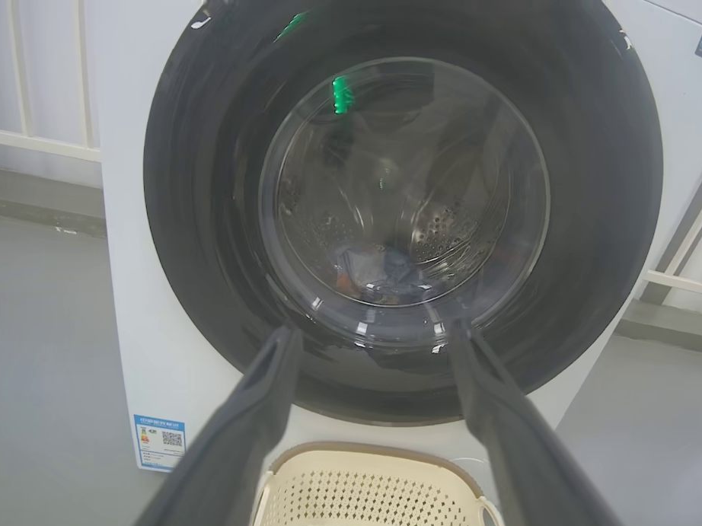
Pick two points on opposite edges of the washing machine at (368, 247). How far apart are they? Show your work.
True size ≈ 58.9 cm
Endpoints: (110, 247), (662, 247)
Apparent size = 662 - 110 = 552 px
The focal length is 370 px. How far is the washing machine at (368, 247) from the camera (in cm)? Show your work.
Depth = focal length · true size / apparent size = 370 · 58.9 / 552 = 39.5 cm
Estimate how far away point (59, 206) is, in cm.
102.6
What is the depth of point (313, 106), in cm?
33.8
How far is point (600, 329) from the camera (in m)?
0.39
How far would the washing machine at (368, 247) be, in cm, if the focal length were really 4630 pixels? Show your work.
Depth = focal length · true size / apparent size = 4630 · 58.9 / 552 = 494.0 cm
